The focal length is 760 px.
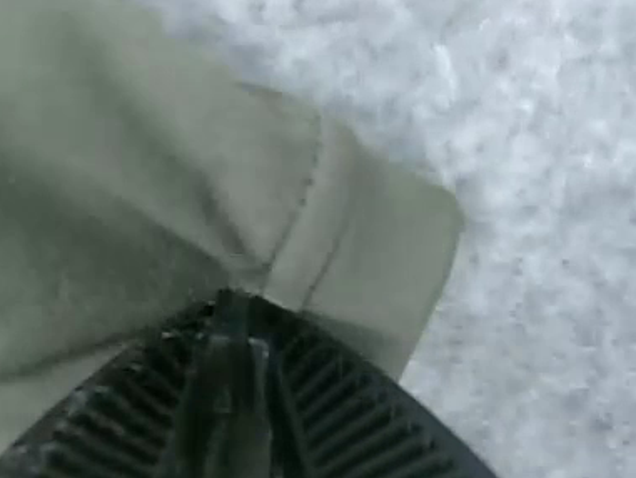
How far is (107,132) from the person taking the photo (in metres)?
0.113

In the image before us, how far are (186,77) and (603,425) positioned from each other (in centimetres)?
9.8

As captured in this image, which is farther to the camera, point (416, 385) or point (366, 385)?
point (416, 385)

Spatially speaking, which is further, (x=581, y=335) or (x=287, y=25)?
(x=581, y=335)

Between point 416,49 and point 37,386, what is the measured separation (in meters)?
0.082

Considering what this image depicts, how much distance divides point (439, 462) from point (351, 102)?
0.179 feet

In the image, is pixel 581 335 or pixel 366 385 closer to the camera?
pixel 366 385

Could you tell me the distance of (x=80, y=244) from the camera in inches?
4.71

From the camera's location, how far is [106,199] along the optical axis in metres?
0.117

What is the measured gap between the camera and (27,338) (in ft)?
0.400

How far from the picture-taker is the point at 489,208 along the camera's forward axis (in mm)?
125

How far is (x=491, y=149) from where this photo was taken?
12.2 cm

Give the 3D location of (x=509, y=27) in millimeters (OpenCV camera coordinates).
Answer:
(29, -32, 116)

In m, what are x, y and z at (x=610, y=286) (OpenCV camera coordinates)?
(0.050, 0.008, 0.133)

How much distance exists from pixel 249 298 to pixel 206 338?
0.011 m

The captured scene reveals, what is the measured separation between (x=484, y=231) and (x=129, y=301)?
2.36 inches

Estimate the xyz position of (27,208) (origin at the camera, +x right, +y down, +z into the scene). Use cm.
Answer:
(-4.5, -0.5, 11.6)

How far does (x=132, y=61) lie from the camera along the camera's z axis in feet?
0.358

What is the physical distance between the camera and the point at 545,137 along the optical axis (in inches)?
4.82

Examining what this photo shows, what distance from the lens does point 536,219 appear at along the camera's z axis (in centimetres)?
12.7

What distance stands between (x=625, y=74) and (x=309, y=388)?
0.228 feet
